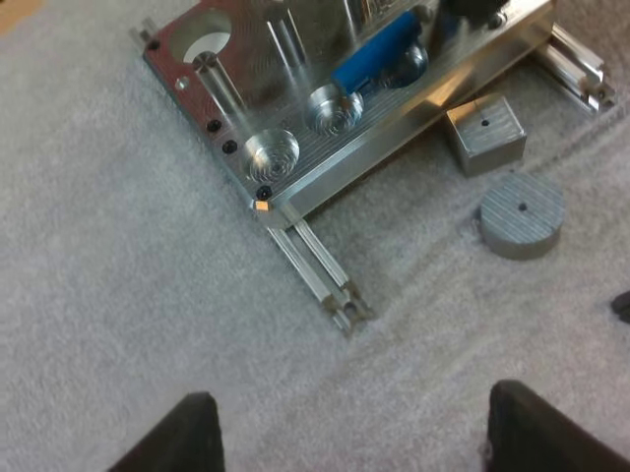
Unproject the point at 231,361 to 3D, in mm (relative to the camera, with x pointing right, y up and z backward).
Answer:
(-65, -78, -406)

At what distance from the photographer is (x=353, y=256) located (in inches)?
16.32

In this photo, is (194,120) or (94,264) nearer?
(194,120)

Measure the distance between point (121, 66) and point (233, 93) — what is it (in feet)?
0.609

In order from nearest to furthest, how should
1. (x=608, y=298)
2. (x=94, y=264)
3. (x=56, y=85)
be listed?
(x=608, y=298)
(x=94, y=264)
(x=56, y=85)

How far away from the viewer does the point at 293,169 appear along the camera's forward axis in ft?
1.266

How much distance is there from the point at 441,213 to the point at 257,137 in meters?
0.135

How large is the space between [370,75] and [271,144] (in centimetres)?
7.9

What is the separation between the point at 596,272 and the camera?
374 mm

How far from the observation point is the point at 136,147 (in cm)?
49.5

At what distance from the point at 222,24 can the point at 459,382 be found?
0.310 metres

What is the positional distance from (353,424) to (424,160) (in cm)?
18.9

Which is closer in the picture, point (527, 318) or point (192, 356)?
point (527, 318)

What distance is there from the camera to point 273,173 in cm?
38.9

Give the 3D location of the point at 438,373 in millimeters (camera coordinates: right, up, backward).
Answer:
(69, -78, -372)

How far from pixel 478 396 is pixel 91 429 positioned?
0.259 metres

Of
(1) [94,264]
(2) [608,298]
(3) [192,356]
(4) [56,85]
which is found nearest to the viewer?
(2) [608,298]

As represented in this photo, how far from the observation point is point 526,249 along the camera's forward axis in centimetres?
37.1

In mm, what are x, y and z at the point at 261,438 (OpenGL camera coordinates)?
(-42, -122, -382)

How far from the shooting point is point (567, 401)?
1.148ft

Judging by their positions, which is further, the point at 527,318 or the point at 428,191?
the point at 428,191

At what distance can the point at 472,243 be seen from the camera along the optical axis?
1.307 ft

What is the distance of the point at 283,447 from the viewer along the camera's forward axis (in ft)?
1.235
